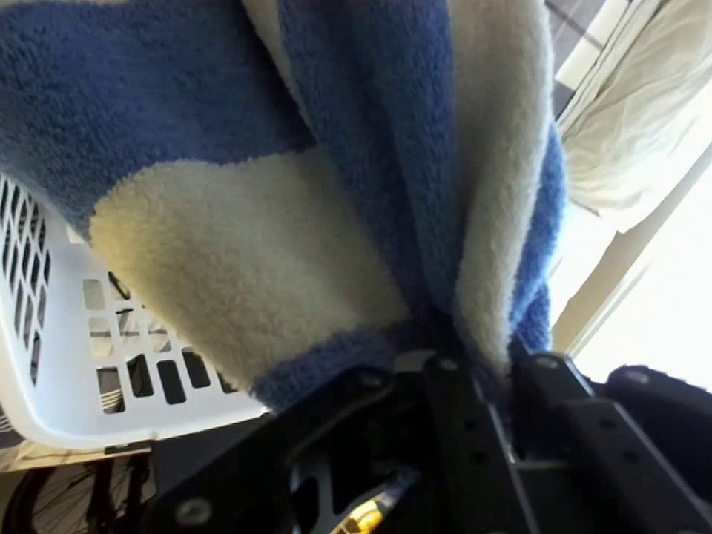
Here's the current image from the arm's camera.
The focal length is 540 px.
In this picture, how far from the camera is point 83,415? Measure in centimeters. No need to be exact. Just the number.
Answer: 55
In this picture, how far from the camera is point 517,357? Measure in centimeters. No need to be exact. Just the number.
Answer: 13
In this picture, how far from the camera is point 681,249? Measure in centimeters. No need to be exact. Just the number.
Answer: 136
In this picture, how far from the camera is point 650,250? Measure in centimeters. No need to be exact. Just the number.
Answer: 139
In this picture, how far from the camera is point 420,371? Measure in centimeters. No need to be exact. Just the number.
Answer: 13
In this picture, how far from the camera is point 709,361? Measure in centimeters. No need to be exact. Just the number.
Answer: 134
Find the distance between point 24,306 and the camera. Measure in centimeters. No need to be exact. Just the number.
Answer: 50
Estimate the distance that separates point 517,357 and point 681,249. Measure in centimeters. No need to be exact. Just the number.
Answer: 146
